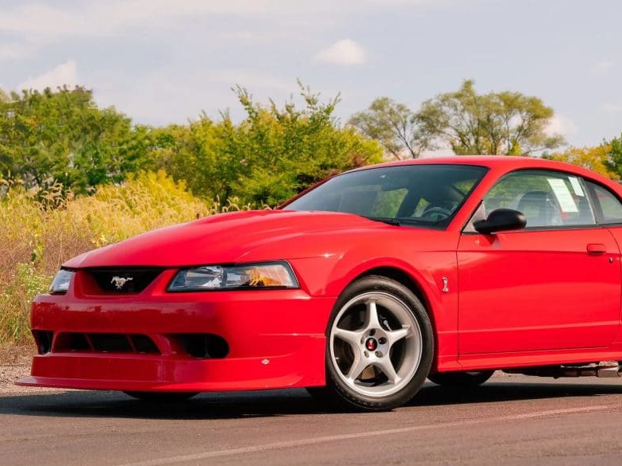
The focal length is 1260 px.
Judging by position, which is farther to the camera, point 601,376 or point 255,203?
point 255,203

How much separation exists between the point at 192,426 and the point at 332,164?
36.6 m

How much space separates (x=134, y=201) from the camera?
77.5ft

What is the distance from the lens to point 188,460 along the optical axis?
4985 mm

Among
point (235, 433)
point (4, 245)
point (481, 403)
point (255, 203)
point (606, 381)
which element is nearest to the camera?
point (235, 433)

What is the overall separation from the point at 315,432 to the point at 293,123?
3678 cm

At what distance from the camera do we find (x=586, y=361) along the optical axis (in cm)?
795

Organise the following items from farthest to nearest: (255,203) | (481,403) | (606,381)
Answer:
1. (255,203)
2. (606,381)
3. (481,403)

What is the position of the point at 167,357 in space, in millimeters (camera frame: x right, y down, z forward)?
(-736, 640, 6477)

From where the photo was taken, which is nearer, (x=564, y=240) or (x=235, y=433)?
(x=235, y=433)

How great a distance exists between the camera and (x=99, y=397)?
27.3ft

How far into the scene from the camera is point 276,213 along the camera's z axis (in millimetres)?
7367

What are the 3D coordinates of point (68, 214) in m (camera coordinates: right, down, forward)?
(-3.77, -0.28, 19.58)

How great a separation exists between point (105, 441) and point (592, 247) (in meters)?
3.68

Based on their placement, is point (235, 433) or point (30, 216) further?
point (30, 216)

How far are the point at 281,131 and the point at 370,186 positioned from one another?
3516 cm

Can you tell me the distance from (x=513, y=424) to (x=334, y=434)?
0.95 meters

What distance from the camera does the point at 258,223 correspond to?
6.99m

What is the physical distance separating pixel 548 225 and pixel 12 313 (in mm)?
6808

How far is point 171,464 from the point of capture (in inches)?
191

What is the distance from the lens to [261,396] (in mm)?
8280

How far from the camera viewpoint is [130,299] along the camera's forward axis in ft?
21.6

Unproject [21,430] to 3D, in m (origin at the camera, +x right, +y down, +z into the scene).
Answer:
(-1.40, 0.96, 6.10)
